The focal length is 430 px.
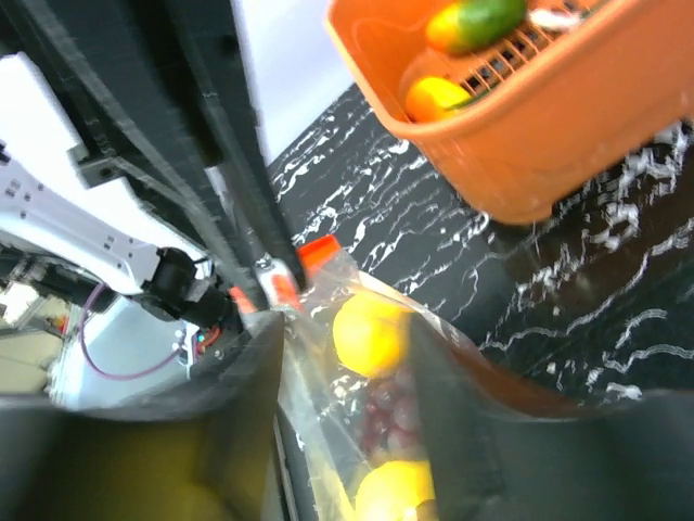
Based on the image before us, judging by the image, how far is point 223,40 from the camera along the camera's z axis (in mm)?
131

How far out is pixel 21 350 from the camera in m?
2.614

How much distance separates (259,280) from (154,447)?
9.3 cm

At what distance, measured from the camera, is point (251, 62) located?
0.717m

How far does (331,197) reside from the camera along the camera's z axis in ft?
2.063

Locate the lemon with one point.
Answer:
(370, 331)

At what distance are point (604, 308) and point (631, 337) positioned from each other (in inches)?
1.14

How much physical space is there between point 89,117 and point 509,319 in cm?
34.2

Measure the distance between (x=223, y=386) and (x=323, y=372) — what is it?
6.0 centimetres

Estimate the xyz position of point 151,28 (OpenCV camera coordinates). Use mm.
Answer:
(-63, -74, 132)

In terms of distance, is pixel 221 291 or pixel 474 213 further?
pixel 221 291

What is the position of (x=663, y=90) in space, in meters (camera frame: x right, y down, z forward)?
(0.231, -0.129, 0.311)

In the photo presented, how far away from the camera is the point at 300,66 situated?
0.743 metres

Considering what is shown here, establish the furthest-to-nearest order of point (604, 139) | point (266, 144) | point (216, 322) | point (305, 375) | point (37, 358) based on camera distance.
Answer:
point (37, 358)
point (266, 144)
point (216, 322)
point (604, 139)
point (305, 375)

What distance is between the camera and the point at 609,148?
34.3 cm

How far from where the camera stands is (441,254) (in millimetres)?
456

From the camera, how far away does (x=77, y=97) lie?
0.460ft

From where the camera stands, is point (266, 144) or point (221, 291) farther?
point (266, 144)
